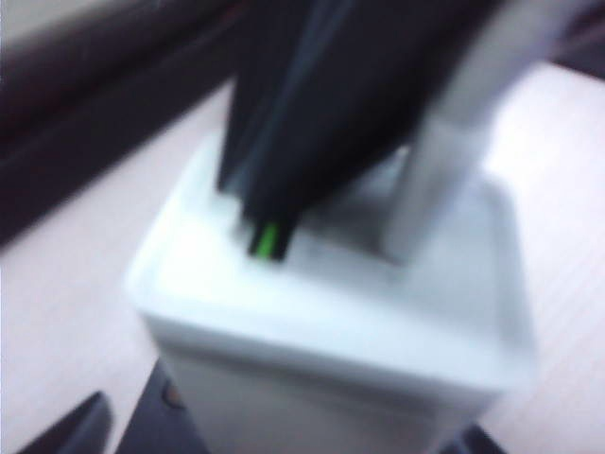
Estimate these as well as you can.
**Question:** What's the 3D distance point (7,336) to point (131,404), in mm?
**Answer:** ~51 millimetres.

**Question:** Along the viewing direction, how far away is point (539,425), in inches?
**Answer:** ~5.3 inches.

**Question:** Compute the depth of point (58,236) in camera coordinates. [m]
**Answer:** ~0.169 metres.

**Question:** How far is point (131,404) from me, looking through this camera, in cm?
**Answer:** ~13.0 centimetres.

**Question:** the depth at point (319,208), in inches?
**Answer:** ~2.4 inches.

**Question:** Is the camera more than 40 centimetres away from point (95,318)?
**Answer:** No.

